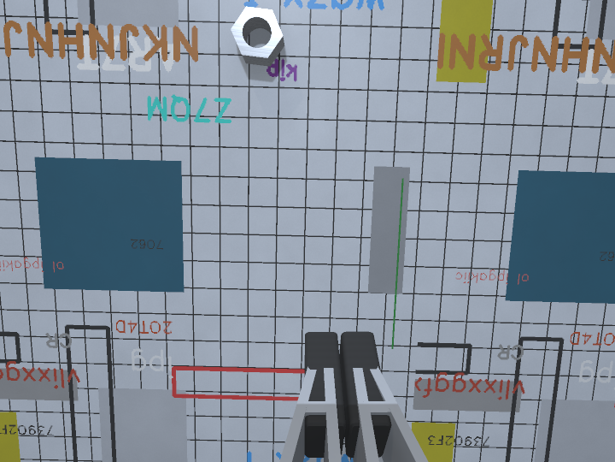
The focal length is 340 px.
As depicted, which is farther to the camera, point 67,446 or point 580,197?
point 67,446

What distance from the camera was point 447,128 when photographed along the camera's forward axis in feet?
0.686

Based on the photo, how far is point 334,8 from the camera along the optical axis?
7.89 inches

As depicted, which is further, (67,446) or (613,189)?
(67,446)

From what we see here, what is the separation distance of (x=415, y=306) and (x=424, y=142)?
106 mm

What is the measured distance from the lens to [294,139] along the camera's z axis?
8.26 inches

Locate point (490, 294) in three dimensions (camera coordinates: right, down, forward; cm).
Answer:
(12.1, 4.2, 22.2)

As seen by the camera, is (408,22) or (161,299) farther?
(161,299)

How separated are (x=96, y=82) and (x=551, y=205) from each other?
0.294 metres

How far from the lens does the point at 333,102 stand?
0.207 metres

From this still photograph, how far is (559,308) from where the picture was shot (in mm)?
223

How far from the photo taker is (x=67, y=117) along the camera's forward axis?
0.208 m

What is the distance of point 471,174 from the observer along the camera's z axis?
21.3cm

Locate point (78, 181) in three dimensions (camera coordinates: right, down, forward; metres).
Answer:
(-0.145, -0.031, 0.213)

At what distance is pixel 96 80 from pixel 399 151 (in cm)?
19.1

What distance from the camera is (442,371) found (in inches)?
9.02

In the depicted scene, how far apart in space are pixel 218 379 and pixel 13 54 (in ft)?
0.788
